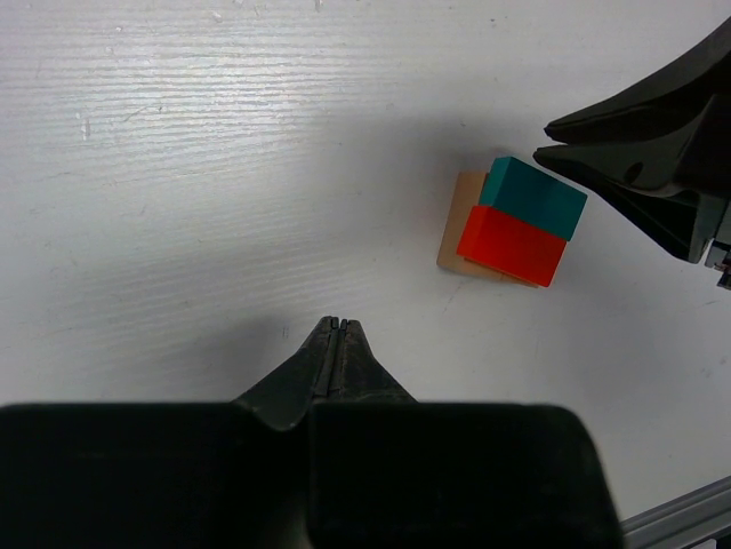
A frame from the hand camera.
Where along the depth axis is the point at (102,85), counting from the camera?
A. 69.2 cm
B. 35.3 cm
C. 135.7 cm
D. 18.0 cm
D
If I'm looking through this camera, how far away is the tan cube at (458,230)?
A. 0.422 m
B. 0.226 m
B
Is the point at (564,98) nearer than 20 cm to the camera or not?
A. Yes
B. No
B
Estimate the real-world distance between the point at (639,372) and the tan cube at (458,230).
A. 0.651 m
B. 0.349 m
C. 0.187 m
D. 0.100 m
C
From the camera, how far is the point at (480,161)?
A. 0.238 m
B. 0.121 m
A
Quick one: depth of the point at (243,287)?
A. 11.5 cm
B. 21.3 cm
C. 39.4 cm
B
